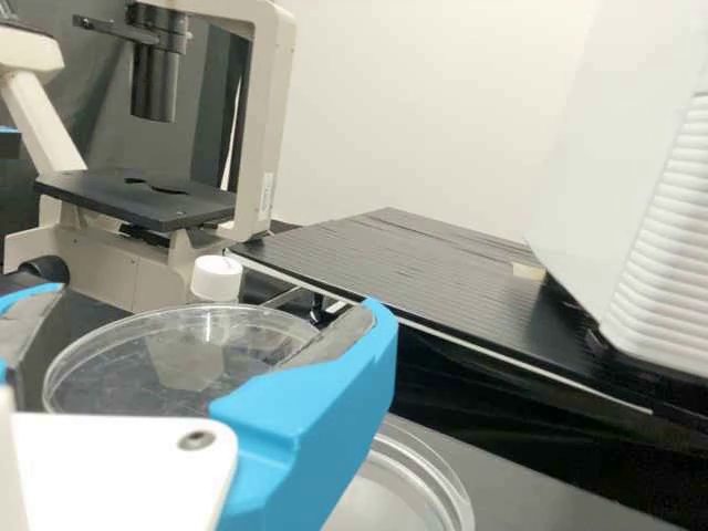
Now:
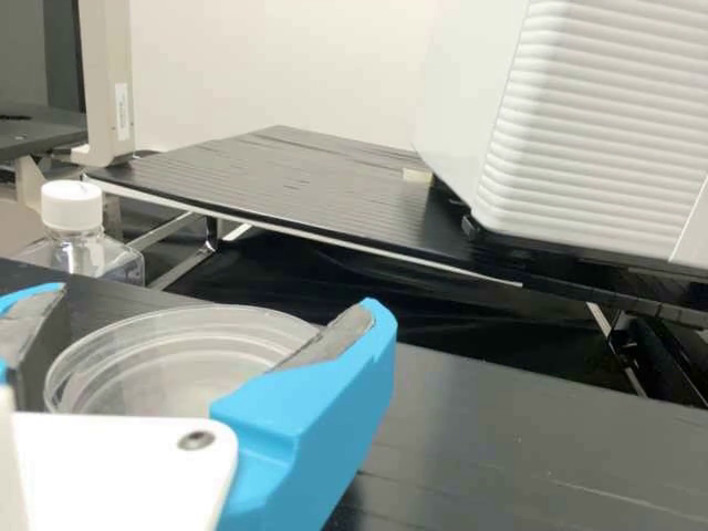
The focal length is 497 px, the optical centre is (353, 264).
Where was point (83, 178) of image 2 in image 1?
[225, 252]
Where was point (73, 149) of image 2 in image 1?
[220, 225]
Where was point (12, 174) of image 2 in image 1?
[166, 240]
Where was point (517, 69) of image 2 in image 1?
[662, 194]
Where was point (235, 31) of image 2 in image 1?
[360, 121]
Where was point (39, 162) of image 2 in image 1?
[190, 233]
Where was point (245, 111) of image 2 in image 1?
[359, 191]
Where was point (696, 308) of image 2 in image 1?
out of view
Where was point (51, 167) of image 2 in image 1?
[198, 238]
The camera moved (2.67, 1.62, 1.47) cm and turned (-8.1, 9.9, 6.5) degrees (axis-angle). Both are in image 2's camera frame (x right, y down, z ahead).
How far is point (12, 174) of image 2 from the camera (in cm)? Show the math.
Match in image 1: (166, 240)
Lens distortion: small
Without the rotation = (166, 240) rotated by (8.1, -9.9, -6.5) degrees = (50, 192)
Shift in x = 50 − 12 = 38 px
Pixels from centre = 50 − 353 = -303 px
Depth = (focal length × move right − pixels from centre × move ahead) ÷ shift = (497 × 2.67 − (-303) × 1.47) ÷ 38 = (1326.99 − (-445.41)) ÷ 38 = 1772.4 ÷ 38 = 46.6 cm
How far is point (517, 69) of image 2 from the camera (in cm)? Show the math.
Match in image 1: (662, 194)
Lens distortion: small
Without the rotation = (662, 194) rotated by (8.1, -9.9, -6.5) degrees = (549, 101)
Shift in x = 549 − 517 = 32 px
Pixels from centre = 549 − 353 = 196 px
Depth = (focal length × move right − pixels from centre × move ahead) ÷ shift = (497 × 2.67 − 196 × 1.47) ÷ 32 = (1326.99 − 288.12) ÷ 32 = 1038.87 ÷ 32 = 32.5 cm
